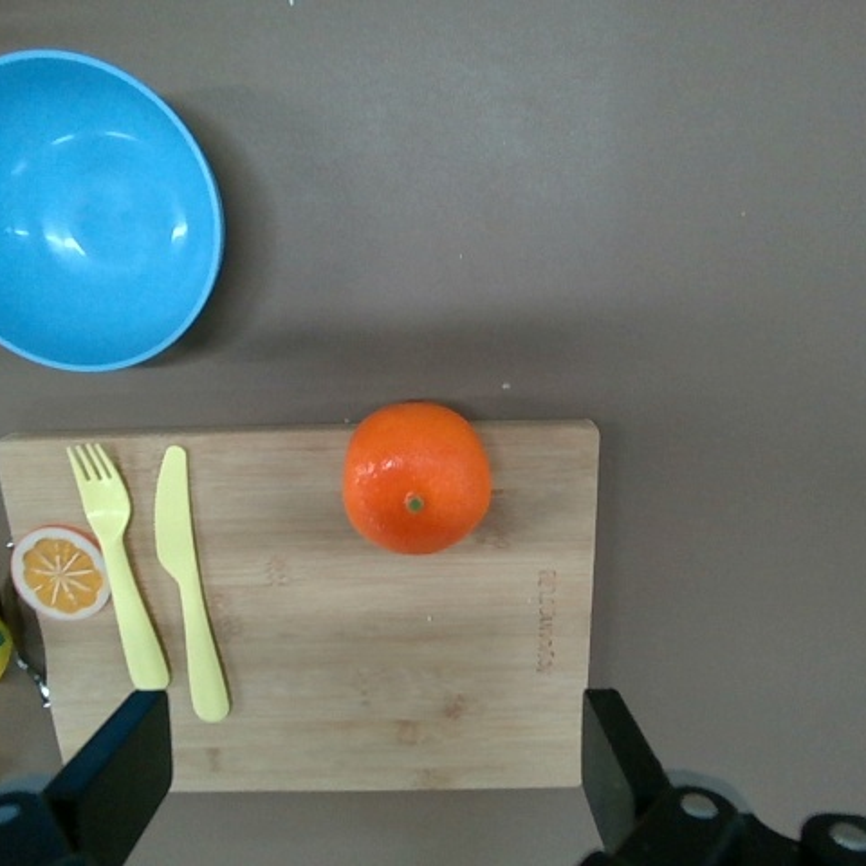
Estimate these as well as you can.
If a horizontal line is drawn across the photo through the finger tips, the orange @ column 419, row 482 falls above it.
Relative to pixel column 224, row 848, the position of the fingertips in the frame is higher.
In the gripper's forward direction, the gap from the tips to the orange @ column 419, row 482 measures 16.3 cm.
